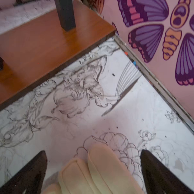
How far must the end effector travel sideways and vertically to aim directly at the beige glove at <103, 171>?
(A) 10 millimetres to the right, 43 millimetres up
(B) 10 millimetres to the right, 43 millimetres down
B
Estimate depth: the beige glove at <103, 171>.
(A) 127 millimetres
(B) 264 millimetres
A
